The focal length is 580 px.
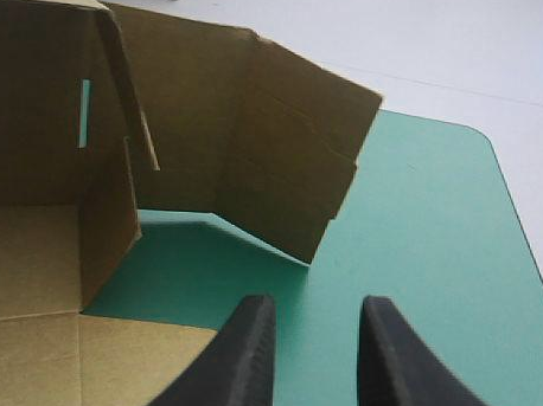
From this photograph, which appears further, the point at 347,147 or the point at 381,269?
the point at 381,269

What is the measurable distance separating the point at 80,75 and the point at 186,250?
0.166 m

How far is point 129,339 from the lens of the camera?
0.418 metres

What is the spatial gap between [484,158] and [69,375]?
1.630 feet

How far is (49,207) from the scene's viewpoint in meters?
0.488

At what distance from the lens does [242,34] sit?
15.17 inches

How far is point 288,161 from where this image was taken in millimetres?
432

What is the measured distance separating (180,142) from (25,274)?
14.5 cm

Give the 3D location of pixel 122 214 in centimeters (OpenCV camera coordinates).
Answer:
(-10.4, 0.8, 42.1)

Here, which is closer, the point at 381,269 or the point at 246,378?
the point at 246,378

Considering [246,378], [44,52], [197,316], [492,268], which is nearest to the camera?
[246,378]

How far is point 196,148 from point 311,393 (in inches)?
7.83

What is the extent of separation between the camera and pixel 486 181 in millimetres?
637

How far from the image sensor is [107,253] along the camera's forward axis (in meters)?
0.425

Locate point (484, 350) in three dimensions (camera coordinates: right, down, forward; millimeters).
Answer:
(169, 118, 463)

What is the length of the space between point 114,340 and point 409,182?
341 millimetres

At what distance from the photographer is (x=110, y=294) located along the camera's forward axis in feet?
1.453

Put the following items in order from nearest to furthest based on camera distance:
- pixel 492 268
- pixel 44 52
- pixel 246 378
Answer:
1. pixel 246 378
2. pixel 44 52
3. pixel 492 268

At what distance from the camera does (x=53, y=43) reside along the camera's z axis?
366 mm

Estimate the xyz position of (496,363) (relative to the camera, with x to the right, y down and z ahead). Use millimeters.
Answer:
(176, 126, 455)

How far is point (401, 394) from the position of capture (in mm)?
82

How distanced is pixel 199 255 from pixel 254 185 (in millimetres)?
75

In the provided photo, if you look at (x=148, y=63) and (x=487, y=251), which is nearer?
(x=148, y=63)
